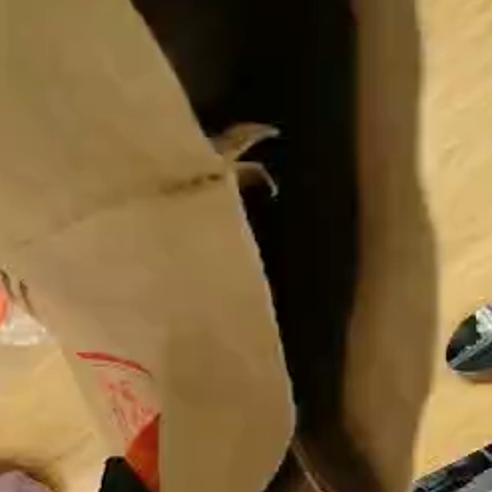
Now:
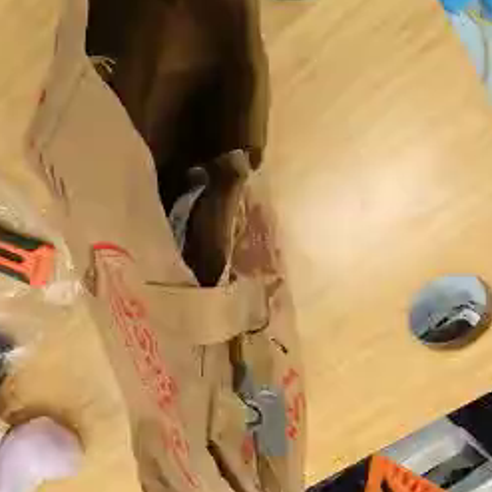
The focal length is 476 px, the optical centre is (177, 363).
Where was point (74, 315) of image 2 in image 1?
[43, 358]
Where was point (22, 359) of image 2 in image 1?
out of view
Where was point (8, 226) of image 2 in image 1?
out of view
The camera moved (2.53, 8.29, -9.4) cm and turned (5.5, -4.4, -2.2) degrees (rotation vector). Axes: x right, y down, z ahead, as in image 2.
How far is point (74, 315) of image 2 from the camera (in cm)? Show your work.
Same point in image 1: (43, 358)
Lens distortion: small
With the camera's turn undone = (43, 358) rotated by (-5.5, 4.4, 2.2) degrees = (81, 399)
Disparity in y = 399 - 315 = 84 px
Pixels from centre = 399 - 363 = 36 px
Depth = (focal length * move down - pixels from centre * move ahead) / disparity = (476 * 8.29 - 36 * (-9.4)) / 84 = (3946.04 - (-338.4)) / 84 = 4284.44 / 84 = 51.0 cm
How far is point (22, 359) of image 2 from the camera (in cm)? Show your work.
Same point in image 1: out of view, so can't triangulate
Depth ~ 54.1 cm
